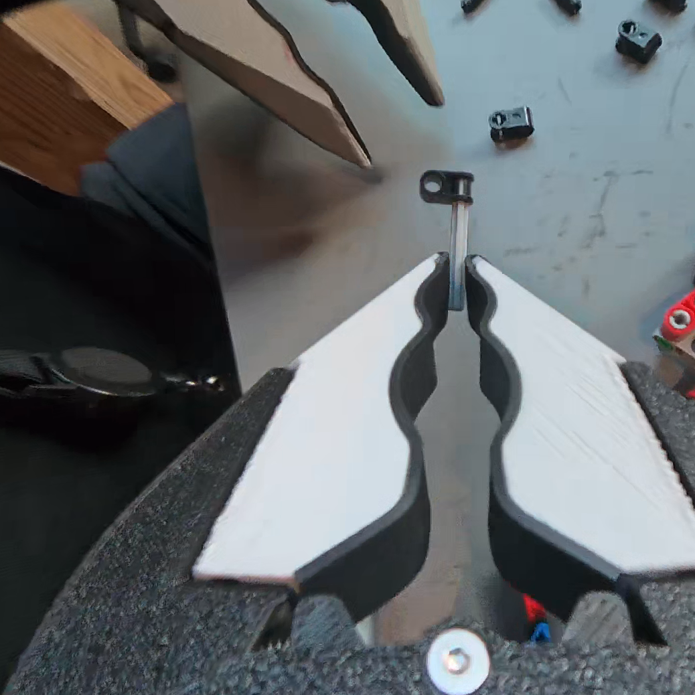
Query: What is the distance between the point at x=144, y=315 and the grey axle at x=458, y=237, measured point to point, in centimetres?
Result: Somewhere around 14.7 centimetres.
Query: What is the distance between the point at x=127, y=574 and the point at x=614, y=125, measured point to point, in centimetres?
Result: Somewhere around 18.2 centimetres.
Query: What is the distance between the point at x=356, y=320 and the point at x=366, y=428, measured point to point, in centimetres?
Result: Somewhere around 3.1 centimetres.
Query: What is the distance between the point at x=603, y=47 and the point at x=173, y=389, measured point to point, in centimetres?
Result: Somewhere around 20.0 centimetres.
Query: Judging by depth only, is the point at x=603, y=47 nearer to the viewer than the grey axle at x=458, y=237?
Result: Nope
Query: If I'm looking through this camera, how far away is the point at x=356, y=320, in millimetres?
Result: About 110 millimetres.
